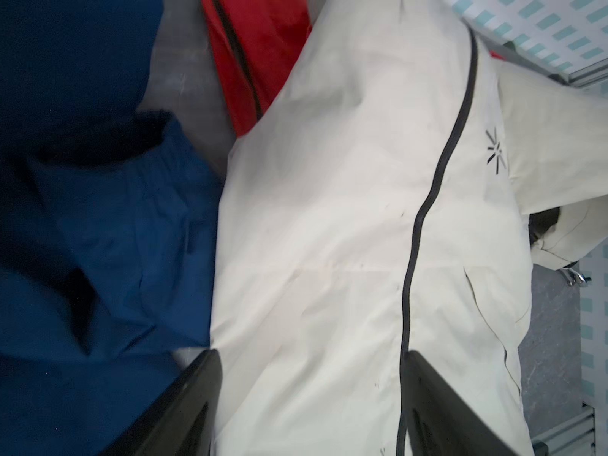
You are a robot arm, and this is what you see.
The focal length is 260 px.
(1) Going by the picture, should the zipper at (461, 121) be shifted right or left to make it more off-centre?
A. right
B. left
Solution: A. right
(2) If I draw an arrow from the gripper to the zipper at (461, 121), does it point right or left?
A. left
B. right
Solution: B. right
